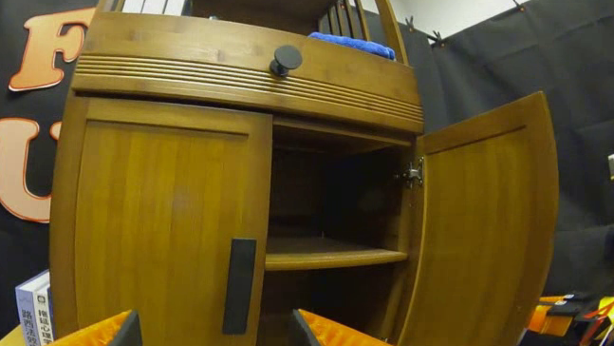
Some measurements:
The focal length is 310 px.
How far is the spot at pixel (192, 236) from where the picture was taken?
Roughly 341 mm from the viewpoint.
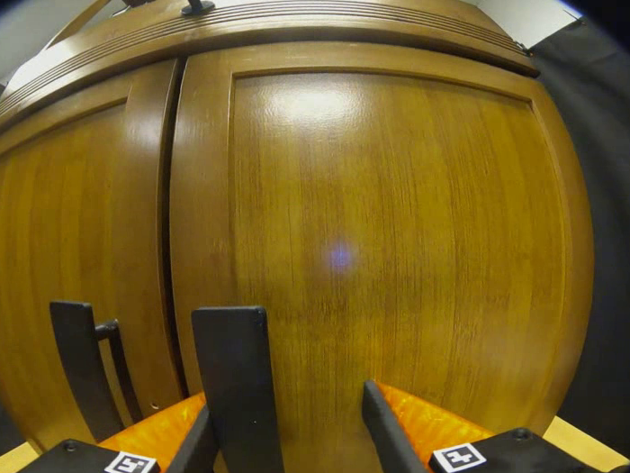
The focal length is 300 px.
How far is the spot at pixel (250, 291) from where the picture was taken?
Roughly 147 mm from the viewpoint.
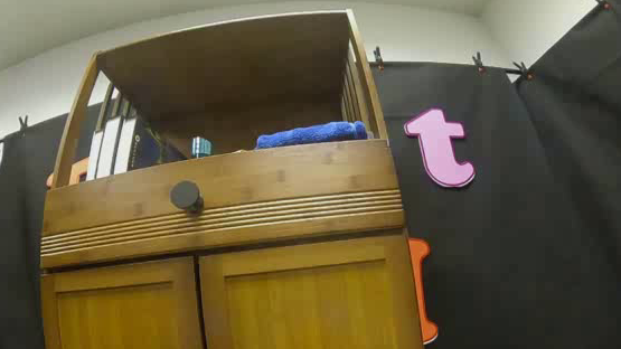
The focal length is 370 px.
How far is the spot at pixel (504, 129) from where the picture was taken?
Roughly 1067 mm from the viewpoint.
